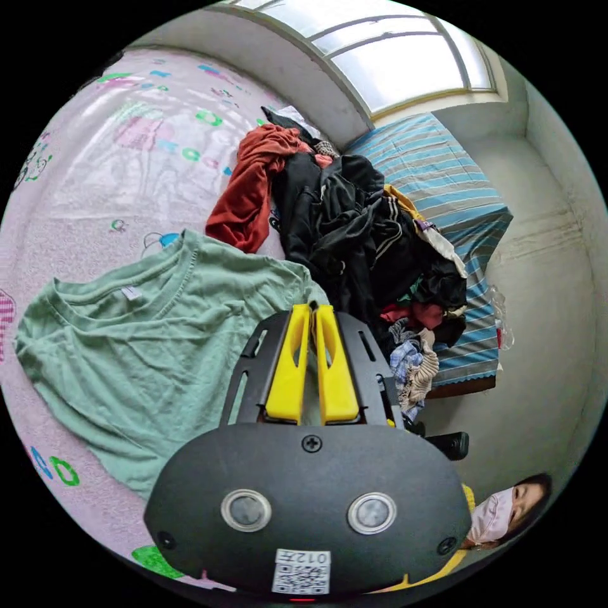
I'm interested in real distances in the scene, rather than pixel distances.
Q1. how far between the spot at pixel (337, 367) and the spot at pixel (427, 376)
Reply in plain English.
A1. The Euclidean distance from the spot at pixel (337, 367) to the spot at pixel (427, 376) measures 26.2 in.

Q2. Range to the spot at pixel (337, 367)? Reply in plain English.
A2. In camera coordinates, the spot at pixel (337, 367) has a depth of 3.1 in.

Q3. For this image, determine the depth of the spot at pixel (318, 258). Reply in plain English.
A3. Measured from the camera, the spot at pixel (318, 258) is 14.3 in away.

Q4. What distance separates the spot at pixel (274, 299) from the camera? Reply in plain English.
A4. The depth at the spot at pixel (274, 299) is 12.3 in.

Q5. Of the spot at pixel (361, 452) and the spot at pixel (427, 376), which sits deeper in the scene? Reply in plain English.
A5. Of the spot at pixel (361, 452) and the spot at pixel (427, 376), the more remote from the camera is the spot at pixel (427, 376).

